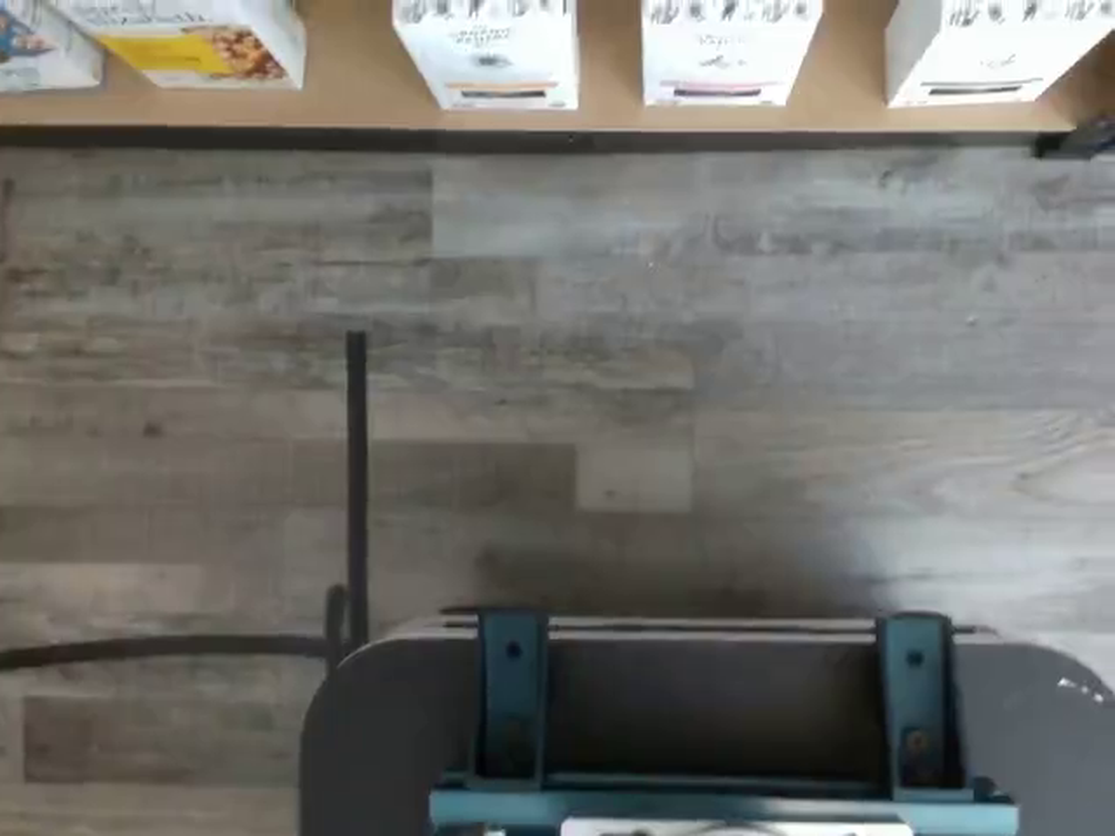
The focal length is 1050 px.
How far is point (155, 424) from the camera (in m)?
1.00
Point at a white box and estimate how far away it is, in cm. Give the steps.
Pixel: (485, 53)
Endpoints: (412, 54), (577, 54)
Span in the image = 577 − 412 = 165 px
Real span ≈ 12.4 cm
Distance from the camera = focal length × real span / span in the image = 1050 × 12.4 / 165 = 78.9 cm
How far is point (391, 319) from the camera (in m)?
0.99
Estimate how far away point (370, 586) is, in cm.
98.4
